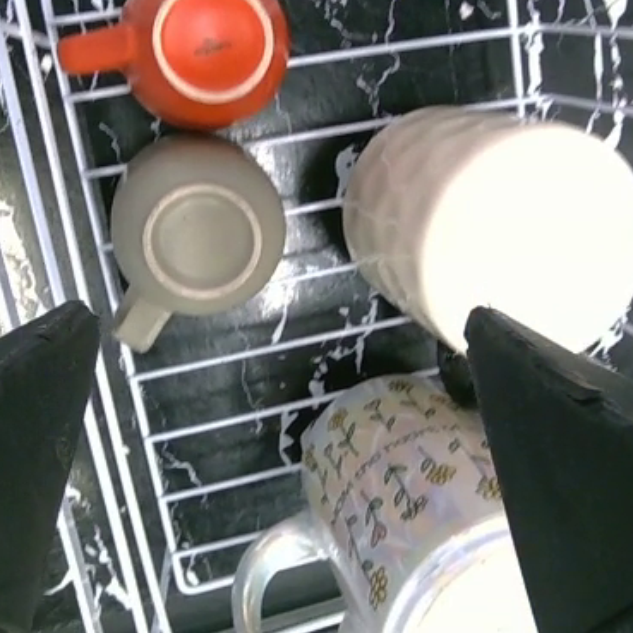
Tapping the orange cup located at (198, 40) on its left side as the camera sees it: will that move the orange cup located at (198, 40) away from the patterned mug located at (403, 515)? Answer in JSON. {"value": "no"}
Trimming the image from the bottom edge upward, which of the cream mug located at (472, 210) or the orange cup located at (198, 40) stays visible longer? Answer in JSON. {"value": "the orange cup"}
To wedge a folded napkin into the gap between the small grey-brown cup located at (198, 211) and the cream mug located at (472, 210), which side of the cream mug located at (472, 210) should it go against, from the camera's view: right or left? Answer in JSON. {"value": "left"}
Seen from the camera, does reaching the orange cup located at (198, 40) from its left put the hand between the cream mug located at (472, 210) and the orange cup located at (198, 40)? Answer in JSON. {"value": "no"}
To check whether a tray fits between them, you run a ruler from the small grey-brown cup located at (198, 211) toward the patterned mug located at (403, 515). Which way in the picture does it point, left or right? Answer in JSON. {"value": "right"}
